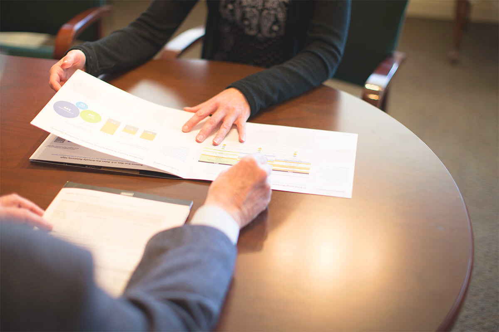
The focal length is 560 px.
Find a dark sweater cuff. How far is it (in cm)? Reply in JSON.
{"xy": [247, 96], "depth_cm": 110.0}
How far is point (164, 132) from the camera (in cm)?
103.4
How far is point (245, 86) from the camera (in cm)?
112.0
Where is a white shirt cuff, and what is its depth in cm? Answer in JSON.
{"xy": [217, 220], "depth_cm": 82.0}
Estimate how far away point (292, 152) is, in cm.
101.3
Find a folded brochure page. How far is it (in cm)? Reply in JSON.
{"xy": [180, 150], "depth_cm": 100.4}
